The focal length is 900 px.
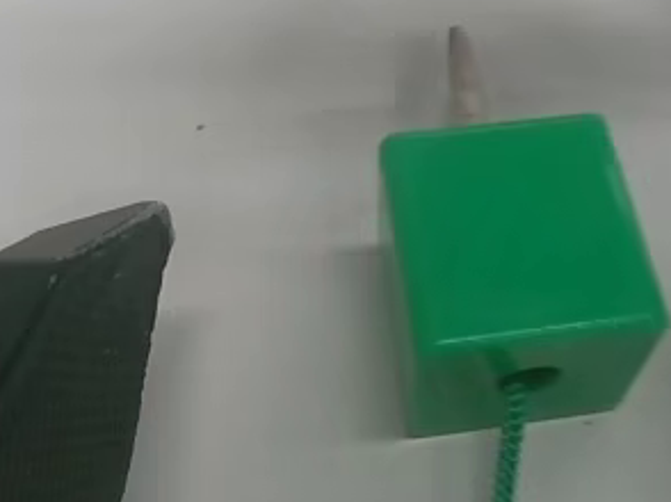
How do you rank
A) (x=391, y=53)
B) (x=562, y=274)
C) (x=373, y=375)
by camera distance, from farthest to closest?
1. (x=391, y=53)
2. (x=373, y=375)
3. (x=562, y=274)

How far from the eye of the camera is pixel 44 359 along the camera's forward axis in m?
0.071

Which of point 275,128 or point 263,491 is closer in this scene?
point 263,491

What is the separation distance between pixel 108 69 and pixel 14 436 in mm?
97

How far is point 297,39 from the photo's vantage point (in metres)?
0.154

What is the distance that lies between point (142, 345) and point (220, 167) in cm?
4.8

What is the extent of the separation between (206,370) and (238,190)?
0.029 metres

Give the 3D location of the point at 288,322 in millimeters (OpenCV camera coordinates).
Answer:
(-6, 10, 127)

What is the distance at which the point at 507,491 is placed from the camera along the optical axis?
4.40 inches

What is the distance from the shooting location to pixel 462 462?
11.6 centimetres

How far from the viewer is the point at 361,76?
0.488ft

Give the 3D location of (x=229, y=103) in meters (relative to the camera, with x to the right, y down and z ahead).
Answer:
(-0.017, -0.024, 0.147)

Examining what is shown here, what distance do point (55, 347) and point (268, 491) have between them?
0.050m

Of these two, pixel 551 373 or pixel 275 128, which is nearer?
pixel 551 373

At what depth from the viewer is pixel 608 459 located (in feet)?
0.376

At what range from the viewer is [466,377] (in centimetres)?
10.2

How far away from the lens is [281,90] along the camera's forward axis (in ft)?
0.487

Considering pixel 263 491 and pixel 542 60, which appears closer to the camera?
pixel 263 491

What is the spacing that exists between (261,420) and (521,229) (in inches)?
1.71

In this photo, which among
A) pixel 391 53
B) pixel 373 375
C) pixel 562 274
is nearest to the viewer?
pixel 562 274

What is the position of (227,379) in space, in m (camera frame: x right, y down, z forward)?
(-0.014, 0.017, 0.123)

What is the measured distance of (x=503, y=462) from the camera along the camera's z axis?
4.46 inches
